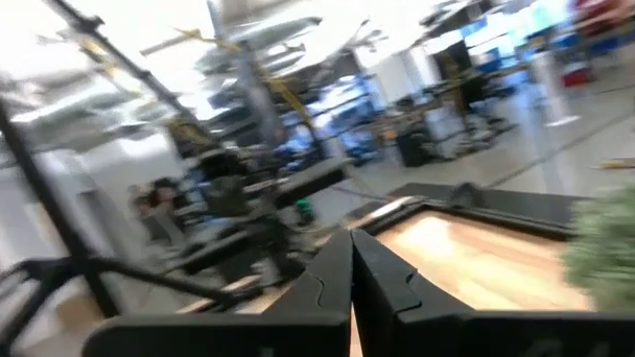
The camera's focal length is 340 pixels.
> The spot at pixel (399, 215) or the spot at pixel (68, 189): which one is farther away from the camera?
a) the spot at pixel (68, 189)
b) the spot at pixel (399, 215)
a) the spot at pixel (68, 189)
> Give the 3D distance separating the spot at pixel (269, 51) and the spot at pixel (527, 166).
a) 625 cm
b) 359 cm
b) 359 cm
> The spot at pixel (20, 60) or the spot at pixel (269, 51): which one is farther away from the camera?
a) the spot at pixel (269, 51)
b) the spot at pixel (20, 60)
a) the spot at pixel (269, 51)
